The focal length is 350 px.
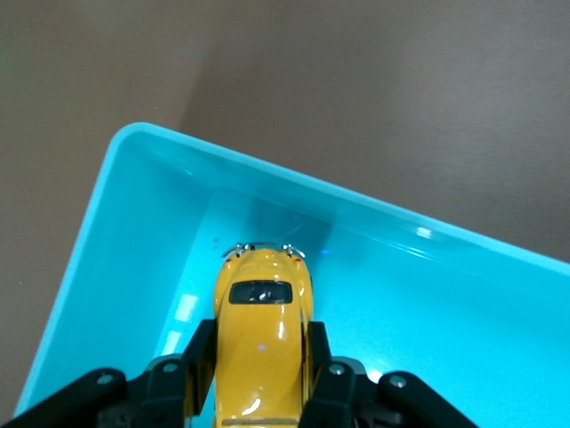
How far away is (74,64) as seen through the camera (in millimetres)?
272

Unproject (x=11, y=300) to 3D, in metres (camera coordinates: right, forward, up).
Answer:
(-0.216, 0.268, -0.067)

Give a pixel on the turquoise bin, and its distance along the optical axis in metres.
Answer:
(134,231), 0.177 metres

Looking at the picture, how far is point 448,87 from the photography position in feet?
0.746

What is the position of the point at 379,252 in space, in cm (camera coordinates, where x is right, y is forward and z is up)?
(6.1, 22.6, -2.4)

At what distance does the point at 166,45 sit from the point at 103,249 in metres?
0.177

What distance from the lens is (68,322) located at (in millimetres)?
153

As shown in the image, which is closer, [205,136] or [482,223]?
[482,223]

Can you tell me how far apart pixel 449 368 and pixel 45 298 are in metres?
0.294

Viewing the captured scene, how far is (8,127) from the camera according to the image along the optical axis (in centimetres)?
27.8

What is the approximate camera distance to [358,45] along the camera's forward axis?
23.8 centimetres

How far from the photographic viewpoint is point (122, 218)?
16.6 cm

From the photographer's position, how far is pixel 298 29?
0.245 meters

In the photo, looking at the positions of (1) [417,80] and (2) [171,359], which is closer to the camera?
(2) [171,359]

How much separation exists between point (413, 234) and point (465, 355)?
0.110 metres

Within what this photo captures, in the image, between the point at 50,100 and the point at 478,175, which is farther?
the point at 50,100

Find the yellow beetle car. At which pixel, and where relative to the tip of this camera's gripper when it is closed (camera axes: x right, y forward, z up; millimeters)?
[264,334], offset (2, -32, 14)

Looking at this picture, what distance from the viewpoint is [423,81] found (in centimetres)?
23.0

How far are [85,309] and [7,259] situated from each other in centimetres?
16.8
